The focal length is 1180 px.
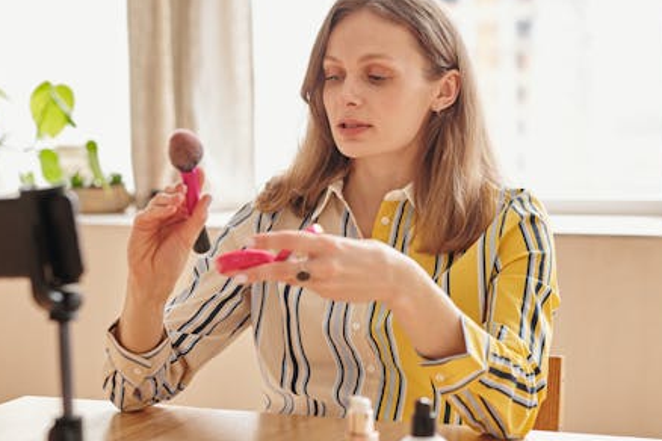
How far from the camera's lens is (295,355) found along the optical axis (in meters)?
1.83

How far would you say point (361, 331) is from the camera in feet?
5.85

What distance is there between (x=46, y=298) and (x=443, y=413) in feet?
3.05

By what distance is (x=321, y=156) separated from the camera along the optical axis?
1.95 m

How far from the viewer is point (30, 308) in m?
3.17

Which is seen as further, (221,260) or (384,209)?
(384,209)

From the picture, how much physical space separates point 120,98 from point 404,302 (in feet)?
7.56

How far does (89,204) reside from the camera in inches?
130

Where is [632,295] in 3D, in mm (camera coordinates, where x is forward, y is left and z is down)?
(2502, -641, 159)

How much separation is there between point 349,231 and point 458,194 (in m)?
0.19

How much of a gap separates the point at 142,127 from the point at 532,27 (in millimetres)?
1074

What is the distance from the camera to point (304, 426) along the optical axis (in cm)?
157

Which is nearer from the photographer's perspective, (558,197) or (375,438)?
(375,438)

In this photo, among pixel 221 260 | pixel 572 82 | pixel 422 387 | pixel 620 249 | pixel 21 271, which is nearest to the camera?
pixel 21 271

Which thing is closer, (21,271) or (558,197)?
(21,271)

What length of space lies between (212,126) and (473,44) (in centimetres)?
73

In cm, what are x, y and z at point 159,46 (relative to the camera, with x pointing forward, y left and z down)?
(321, 47, -47)

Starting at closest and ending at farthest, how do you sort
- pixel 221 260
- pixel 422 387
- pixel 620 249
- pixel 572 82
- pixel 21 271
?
pixel 21 271, pixel 221 260, pixel 422 387, pixel 620 249, pixel 572 82

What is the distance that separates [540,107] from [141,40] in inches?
42.8

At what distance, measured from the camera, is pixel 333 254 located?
49.8 inches

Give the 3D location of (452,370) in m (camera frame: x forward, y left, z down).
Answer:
(1.45, -0.15, 0.18)

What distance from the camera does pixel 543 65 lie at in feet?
9.86

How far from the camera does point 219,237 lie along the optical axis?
6.33ft
